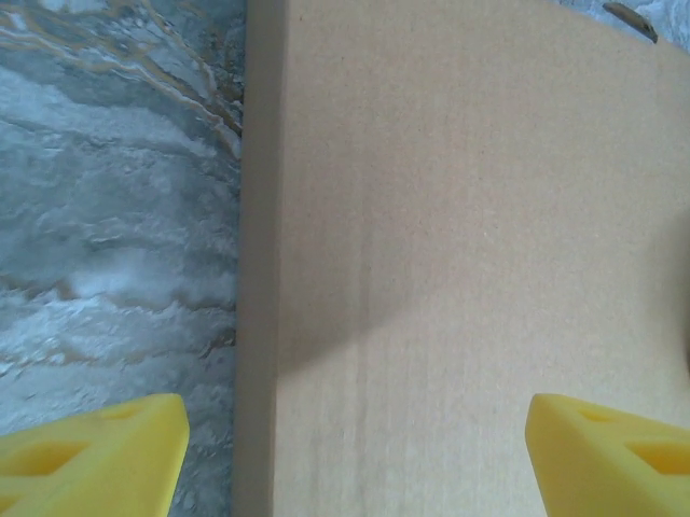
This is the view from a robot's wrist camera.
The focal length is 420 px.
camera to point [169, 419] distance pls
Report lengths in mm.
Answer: 86
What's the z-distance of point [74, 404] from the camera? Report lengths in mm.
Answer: 124
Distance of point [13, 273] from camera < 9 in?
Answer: Yes.
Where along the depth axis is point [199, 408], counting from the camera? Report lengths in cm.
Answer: 14
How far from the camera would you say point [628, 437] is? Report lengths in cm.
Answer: 7
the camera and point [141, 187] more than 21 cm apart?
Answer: No.
